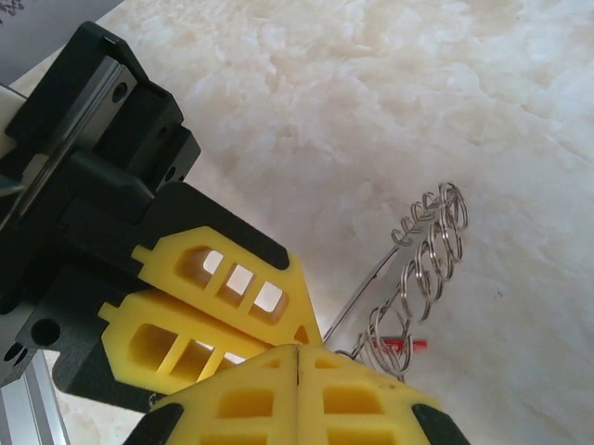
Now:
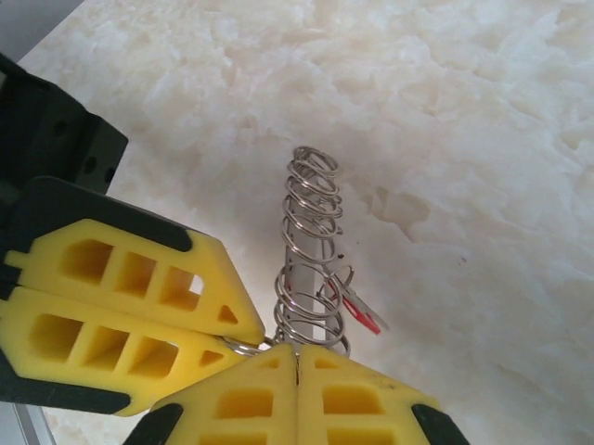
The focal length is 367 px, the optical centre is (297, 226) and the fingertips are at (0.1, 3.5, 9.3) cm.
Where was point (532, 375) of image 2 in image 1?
[564, 421]
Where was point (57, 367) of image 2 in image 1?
[148, 375]
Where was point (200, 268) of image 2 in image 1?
[290, 287]
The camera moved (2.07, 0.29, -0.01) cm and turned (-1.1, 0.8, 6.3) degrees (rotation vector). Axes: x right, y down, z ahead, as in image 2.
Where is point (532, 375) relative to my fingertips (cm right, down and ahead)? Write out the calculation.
Same point in image 1: (564, 421)
Lens distortion: small
With the camera's turn undone = (564, 421) rotated by (1.1, -0.8, -6.3) degrees = (573, 381)
Parallax in x = 573 - 532 = 41 px
Pixels from centre = 573 - 297 = 276 px
Depth = (focal length · move right - pixels from centre · move ahead) / parallax = (367 · 2.07 - 276 · (-0.01)) / 41 = (759.69 - (-2.76)) / 41 = 762.45 / 41 = 18.6 cm
Right of the camera ≈ 12.1 cm
Down from the camera ≈ 7.7 cm
Offset = (right, down, depth) - fingertips = (12.1, 7.7, 18.6) - (0.1, 3.5, 9.3) = (12.0, 4.2, 9.3) cm
Between the fingers? no
